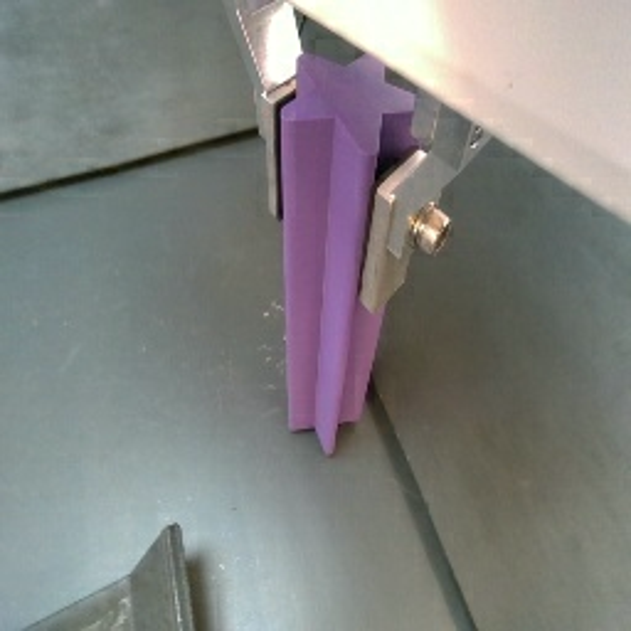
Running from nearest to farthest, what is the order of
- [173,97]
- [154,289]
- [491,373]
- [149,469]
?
[491,373]
[149,469]
[154,289]
[173,97]

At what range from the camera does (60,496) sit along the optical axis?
0.685ft

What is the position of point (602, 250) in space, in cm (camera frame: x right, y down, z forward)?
(13.3, -2.3, 17.3)

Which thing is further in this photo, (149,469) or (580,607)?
(149,469)

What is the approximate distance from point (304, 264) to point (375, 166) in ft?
0.163

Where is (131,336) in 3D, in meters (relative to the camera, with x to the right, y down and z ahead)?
(-0.118, 0.009, 0.257)

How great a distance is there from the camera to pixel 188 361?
0.250 m

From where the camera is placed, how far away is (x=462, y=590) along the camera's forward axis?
0.184 meters

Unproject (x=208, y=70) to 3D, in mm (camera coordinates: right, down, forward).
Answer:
(-87, -163, 335)

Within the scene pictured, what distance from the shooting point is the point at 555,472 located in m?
0.169

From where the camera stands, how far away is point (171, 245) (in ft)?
0.969

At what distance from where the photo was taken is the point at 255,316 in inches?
10.56

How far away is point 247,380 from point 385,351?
0.286ft

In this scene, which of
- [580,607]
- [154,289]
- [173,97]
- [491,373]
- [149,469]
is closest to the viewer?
[580,607]

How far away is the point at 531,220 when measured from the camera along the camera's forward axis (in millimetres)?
194

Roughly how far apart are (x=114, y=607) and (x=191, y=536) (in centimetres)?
4.0

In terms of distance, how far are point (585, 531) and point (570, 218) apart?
10.6 cm

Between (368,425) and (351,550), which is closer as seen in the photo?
(351,550)

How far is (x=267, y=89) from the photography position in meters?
0.128

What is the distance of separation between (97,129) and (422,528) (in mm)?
331

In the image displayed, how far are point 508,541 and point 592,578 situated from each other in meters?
0.031

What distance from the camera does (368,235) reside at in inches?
5.30
